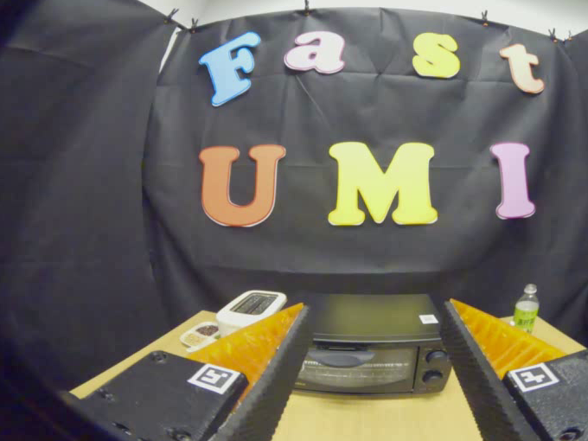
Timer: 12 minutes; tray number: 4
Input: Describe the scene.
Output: A gripper with orange and black fingers reaches over a light wooden table with several objects on it, including a dark appliance with two knobs. Behind the table hangs a black cloth backdrop decorated with large colorful letters.
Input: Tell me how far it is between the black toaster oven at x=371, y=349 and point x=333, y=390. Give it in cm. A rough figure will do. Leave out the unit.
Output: 15
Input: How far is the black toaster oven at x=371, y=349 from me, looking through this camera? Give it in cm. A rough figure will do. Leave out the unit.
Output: 39
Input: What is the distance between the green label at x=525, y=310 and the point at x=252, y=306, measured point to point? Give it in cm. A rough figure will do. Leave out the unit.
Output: 63
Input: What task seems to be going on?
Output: The gripper seems to be approaching the toaster oven, though the exact task isn't clear.
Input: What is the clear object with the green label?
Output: A plastic bottle
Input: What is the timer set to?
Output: 12 minutes
